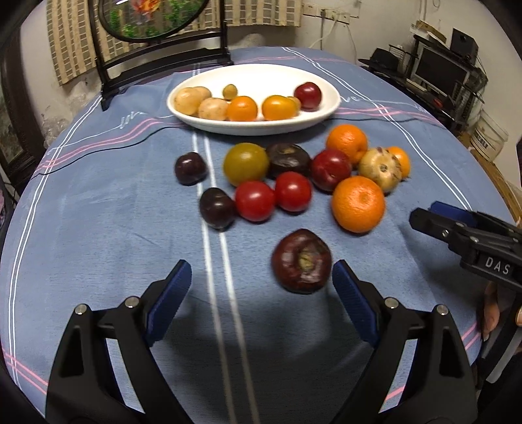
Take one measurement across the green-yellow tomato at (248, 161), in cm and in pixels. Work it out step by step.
Real size ≈ 3.9 cm
Edges: (222, 168), (268, 157)
Size in the image = √((268 − 222)² + (168 − 157)²) = 47 px
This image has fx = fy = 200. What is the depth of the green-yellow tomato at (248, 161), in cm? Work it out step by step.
Depth = focal length × real size / size in the image = 200 × 3.9 / 47 = 16.6 cm
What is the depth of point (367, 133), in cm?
23.8
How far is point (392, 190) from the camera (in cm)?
17.9
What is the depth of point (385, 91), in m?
0.348
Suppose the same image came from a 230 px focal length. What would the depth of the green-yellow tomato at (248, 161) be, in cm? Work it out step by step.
Depth = focal length × real size / size in the image = 230 × 3.9 / 47 = 19.1 cm
